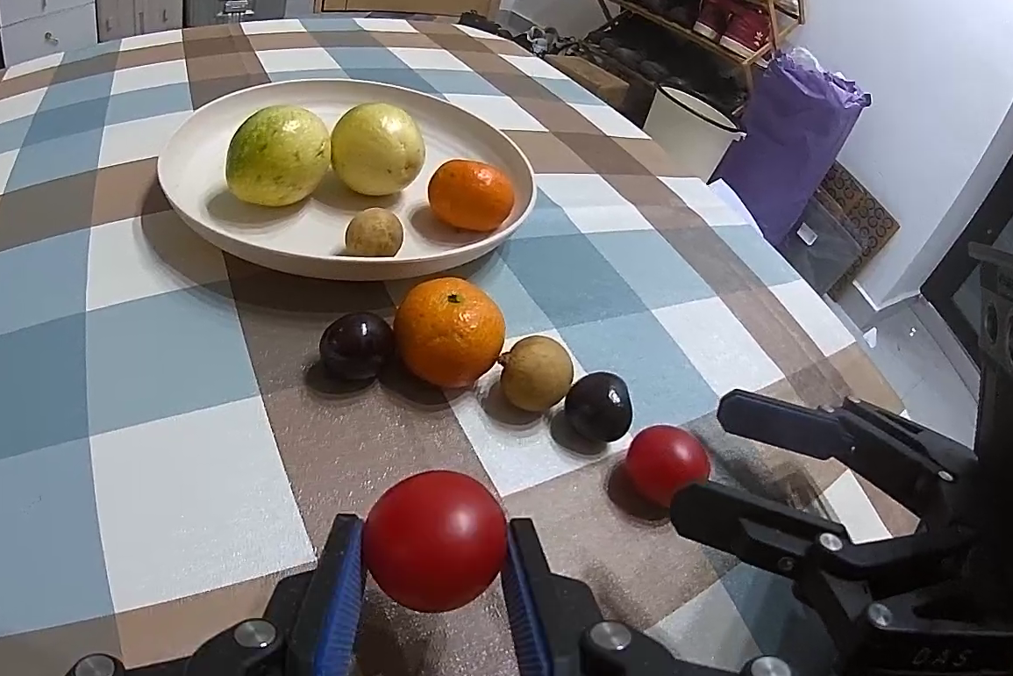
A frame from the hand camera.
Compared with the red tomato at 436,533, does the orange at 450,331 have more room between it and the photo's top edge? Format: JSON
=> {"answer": "no"}
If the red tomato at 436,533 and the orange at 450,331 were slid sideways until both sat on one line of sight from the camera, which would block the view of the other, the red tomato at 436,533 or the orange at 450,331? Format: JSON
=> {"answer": "the red tomato"}
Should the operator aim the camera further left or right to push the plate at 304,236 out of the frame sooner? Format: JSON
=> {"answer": "right"}
